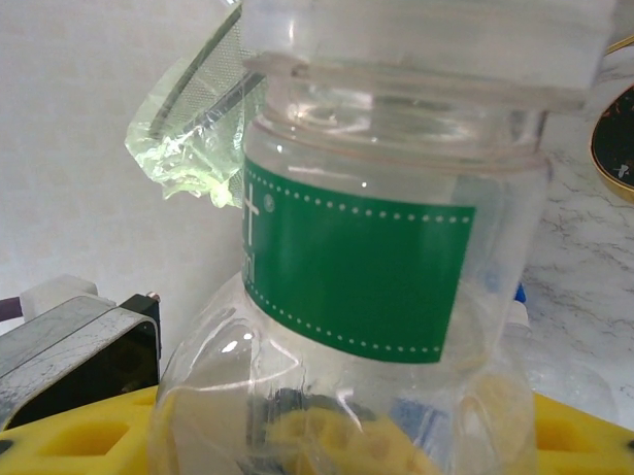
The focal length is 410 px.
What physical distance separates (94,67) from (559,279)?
2.104 feet

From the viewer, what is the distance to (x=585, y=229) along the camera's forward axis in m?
0.345

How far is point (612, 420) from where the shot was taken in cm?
26.2

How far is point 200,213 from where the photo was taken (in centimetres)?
70.3

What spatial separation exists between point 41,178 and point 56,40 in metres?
0.189

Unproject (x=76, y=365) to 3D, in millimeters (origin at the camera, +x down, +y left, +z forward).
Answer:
(29, 54, 90)

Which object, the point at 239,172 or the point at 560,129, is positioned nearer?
the point at 239,172

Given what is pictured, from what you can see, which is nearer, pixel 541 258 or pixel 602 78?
pixel 541 258

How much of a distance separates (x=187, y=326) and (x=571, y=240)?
600 mm

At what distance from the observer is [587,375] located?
0.285m

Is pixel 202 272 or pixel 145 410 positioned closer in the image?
pixel 145 410

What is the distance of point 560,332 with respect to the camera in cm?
31.2

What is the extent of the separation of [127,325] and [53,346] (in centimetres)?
1.6

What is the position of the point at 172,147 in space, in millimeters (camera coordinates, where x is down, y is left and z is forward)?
(-58, 94, 264)

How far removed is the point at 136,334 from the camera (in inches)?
4.11

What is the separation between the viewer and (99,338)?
3.86 inches

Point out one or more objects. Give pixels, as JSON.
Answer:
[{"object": "green-labelled bottle", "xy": [367, 270]}]

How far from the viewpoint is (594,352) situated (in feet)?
0.950
